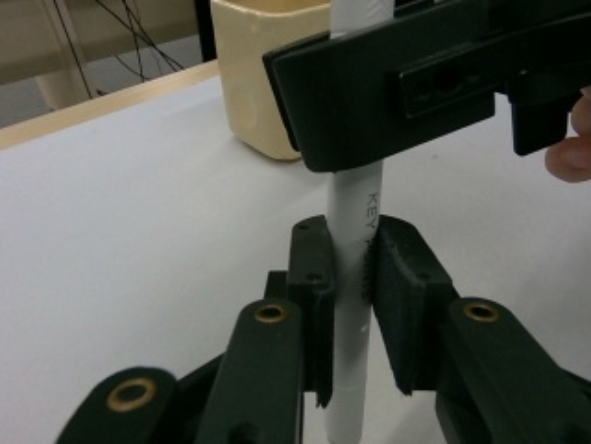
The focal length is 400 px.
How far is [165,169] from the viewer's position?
1.066 feet

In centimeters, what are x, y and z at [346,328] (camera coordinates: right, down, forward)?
(1.2, 2.5, 9.4)

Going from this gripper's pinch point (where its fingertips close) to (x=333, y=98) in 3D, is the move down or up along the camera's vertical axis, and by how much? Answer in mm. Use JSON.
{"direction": "up", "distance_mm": 31}

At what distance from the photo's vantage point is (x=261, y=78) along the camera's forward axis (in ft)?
0.904

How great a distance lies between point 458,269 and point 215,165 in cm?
20.1

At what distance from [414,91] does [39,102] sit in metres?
2.478

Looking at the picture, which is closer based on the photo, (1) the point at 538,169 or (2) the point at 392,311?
(2) the point at 392,311

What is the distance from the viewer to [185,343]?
0.205 metres

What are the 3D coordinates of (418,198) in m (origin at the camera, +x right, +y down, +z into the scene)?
(0.090, -0.017, 0.287)

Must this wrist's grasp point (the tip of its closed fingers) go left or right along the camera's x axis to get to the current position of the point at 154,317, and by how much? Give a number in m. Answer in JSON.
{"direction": "left", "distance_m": 0.091}

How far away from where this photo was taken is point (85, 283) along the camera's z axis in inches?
9.32

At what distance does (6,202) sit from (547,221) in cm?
38.2

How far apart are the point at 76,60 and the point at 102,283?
63.21 inches

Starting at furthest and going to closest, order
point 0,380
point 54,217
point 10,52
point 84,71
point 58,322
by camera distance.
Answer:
1. point 84,71
2. point 10,52
3. point 54,217
4. point 58,322
5. point 0,380

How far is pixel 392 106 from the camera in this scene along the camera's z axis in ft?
0.265

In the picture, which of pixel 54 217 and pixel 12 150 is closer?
pixel 54 217

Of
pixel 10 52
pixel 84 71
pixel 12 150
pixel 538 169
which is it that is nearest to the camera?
pixel 538 169

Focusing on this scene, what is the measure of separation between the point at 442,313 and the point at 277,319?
0.030 meters

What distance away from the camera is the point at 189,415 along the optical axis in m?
0.064

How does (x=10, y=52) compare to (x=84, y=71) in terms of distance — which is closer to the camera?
(x=10, y=52)

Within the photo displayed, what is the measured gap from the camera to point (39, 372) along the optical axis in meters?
0.195

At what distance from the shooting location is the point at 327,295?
0.232ft

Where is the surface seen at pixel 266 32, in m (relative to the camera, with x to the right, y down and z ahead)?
(-0.018, -0.119, 0.253)

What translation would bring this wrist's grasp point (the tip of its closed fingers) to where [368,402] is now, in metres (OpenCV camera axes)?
(0.017, 0.073, 0.064)

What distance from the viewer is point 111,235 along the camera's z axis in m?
0.267

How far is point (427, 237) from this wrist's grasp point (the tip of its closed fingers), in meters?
0.160

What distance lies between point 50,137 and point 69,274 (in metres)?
0.186
